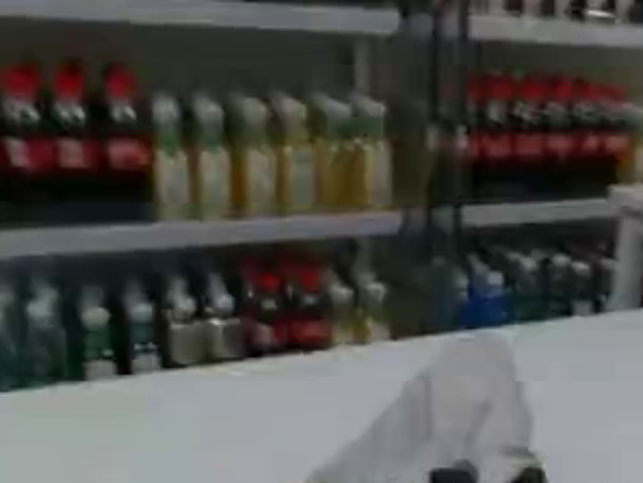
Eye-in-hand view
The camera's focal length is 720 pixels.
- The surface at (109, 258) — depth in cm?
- 147 cm
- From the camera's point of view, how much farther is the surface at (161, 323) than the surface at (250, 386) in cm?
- 81 cm
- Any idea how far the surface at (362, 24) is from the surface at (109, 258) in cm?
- 66 cm
